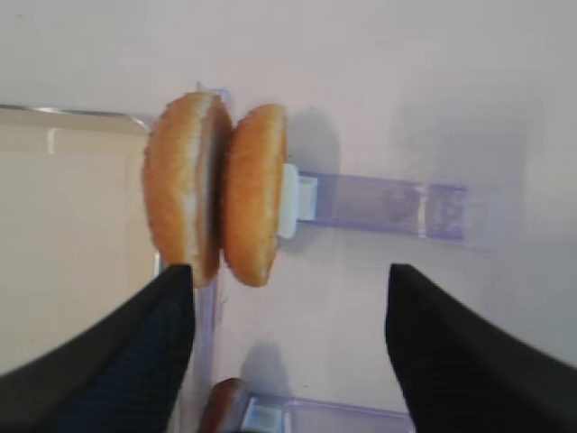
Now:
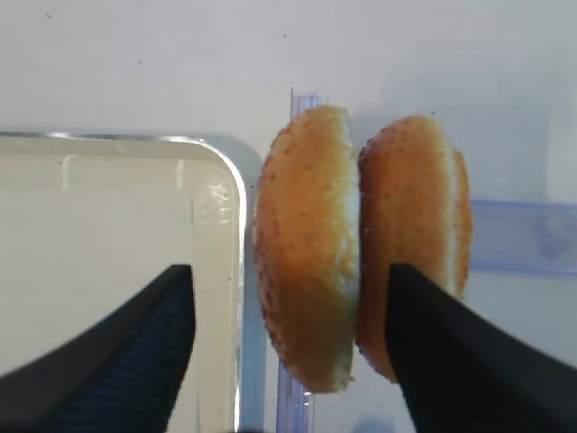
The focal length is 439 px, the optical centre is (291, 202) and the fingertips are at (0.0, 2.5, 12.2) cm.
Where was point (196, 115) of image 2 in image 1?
[135, 98]
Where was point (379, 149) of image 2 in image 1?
[239, 124]
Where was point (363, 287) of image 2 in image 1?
[219, 212]
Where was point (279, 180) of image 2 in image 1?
[154, 135]
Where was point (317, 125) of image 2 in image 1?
[184, 102]
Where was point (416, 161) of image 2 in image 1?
[255, 131]
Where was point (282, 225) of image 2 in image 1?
[153, 163]
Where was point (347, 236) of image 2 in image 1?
[186, 168]
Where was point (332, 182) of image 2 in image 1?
[181, 135]
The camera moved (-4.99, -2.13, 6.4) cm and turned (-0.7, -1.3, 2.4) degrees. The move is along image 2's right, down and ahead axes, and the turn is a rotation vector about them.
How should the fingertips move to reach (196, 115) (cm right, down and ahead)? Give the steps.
In image 1: (135, 98)
Lens distortion: small
With the camera's turn undone = (135, 98) rotated by (0.7, 1.3, -2.4) degrees = (141, 100)
Shift in x = 141 - 196 = -55 px
Pixels from centre = 141 - 291 = -150 px
Depth = (focal length * move right - pixels from centre * move ahead) / shift = (439 * (-4.99) - (-150) * 6.4) / (-55) = (-2190.61 - (-960)) / (-55) = -1230.61 / (-55) = 22.4 cm
Right of the camera = (x - centre x) * depth / focal length = (196 - 291) * 22.4 / 439 = -4.8 cm
Down from the camera = (y - centre y) * depth / focal length = (115 - 202) * 22.4 / 439 = -4.4 cm
Offset = (right, down, depth) - fingertips = (-4.8, -4.4, 22.4) - (0.0, 2.5, 12.2) = (-4.8, -6.9, 10.2) cm
Between the fingers? no
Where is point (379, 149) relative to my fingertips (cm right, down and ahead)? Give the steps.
In image 1: (239, 124)
Lens distortion: small
With the camera's turn undone = (239, 124) rotated by (0.7, 1.3, -2.4) degrees = (246, 121)
Shift in x = 246 - 379 = -133 px
Pixels from centre = 246 - 291 = -45 px
Depth = (focal length * move right - pixels from centre * move ahead) / shift = (439 * (-4.99) - (-45) * 6.4) / (-133) = (-2190.61 - (-288)) / (-133) = -1902.61 / (-133) = 14.3 cm
Right of the camera = (x - centre x) * depth / focal length = (379 - 291) * 14.3 / 439 = 2.9 cm
Down from the camera = (y - centre y) * depth / focal length = (149 - 202) * 14.3 / 439 = -1.7 cm
Offset = (right, down, depth) - fingertips = (2.9, -1.7, 14.3) - (0.0, 2.5, 12.2) = (2.9, -4.2, 2.1) cm
Between the fingers? no
